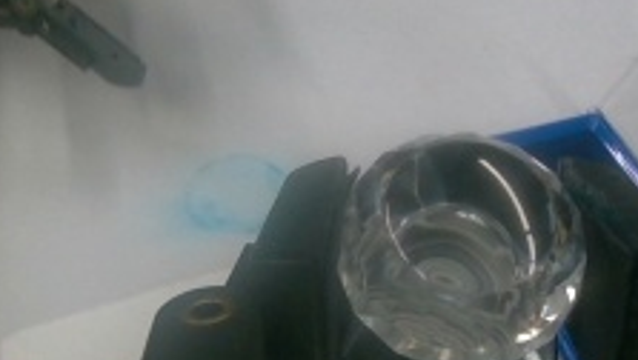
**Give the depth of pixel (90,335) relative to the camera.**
0.245 m

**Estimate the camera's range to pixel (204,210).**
0.281 m

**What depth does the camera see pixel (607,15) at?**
0.368 m

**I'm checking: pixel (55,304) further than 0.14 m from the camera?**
yes

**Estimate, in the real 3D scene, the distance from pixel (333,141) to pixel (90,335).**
0.135 m

